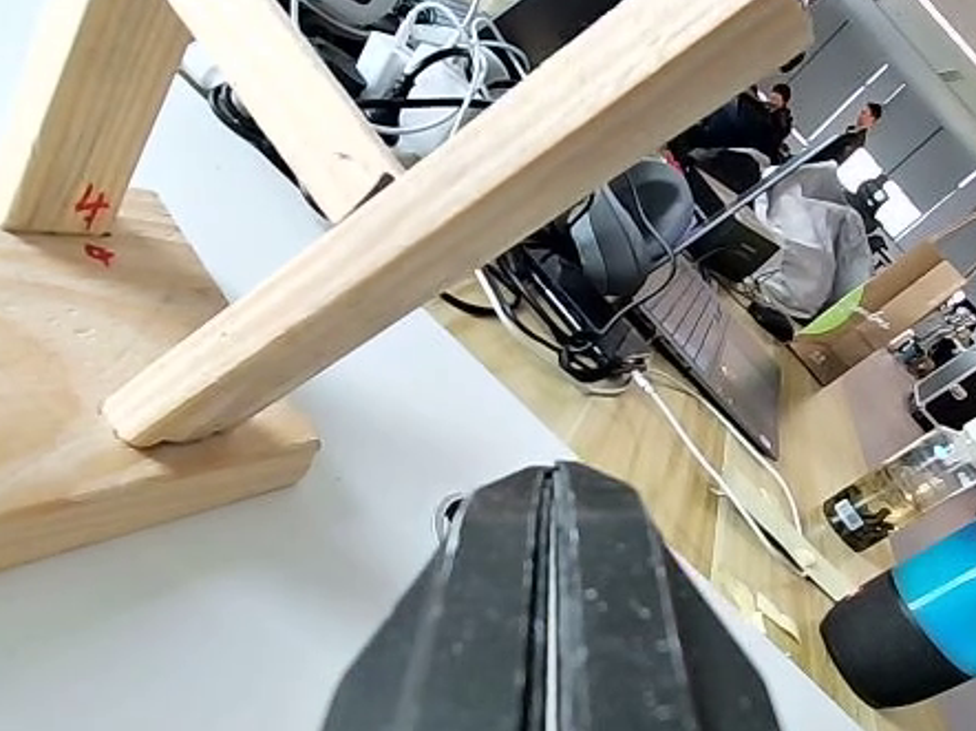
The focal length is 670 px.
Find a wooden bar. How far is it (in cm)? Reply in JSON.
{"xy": [714, 23], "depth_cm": 11.4}
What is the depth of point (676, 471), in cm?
54.2
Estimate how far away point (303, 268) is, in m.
0.155
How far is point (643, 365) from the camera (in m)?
0.604
